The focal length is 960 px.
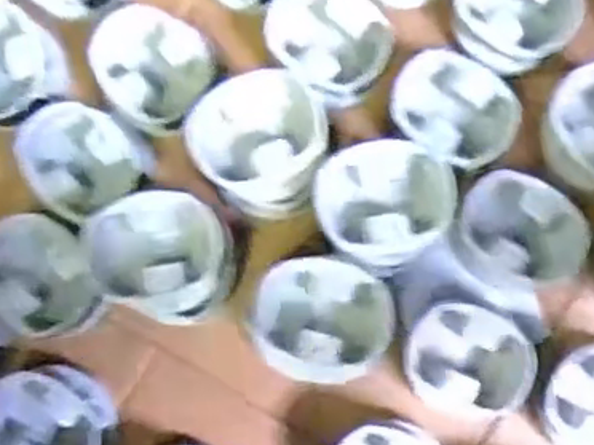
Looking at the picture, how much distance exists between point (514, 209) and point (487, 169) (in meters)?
0.032

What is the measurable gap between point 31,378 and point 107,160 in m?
0.144

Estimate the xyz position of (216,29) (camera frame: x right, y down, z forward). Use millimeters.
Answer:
(-54, -132, 663)

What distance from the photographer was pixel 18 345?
623 millimetres

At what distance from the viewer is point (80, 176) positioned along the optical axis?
62.4 cm

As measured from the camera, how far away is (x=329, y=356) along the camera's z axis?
1.762ft

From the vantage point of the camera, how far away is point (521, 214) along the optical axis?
1.964 feet

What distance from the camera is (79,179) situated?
2.041 ft

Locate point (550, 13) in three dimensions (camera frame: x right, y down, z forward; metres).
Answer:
(0.163, -0.135, 0.609)

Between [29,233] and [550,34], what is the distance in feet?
1.164

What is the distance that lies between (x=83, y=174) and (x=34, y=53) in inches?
3.20

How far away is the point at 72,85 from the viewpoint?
645mm

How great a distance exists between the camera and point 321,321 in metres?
0.569

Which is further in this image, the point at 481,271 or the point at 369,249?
the point at 481,271

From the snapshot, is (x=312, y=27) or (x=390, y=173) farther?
(x=312, y=27)

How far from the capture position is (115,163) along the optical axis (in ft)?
2.007

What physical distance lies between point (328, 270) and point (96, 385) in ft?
0.566

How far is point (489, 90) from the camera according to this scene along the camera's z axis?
1.971ft

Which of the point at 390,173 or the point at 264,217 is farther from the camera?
the point at 264,217

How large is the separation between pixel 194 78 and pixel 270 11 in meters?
0.066

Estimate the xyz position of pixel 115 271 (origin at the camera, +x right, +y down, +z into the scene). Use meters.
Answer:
(-0.104, 0.029, 0.564)
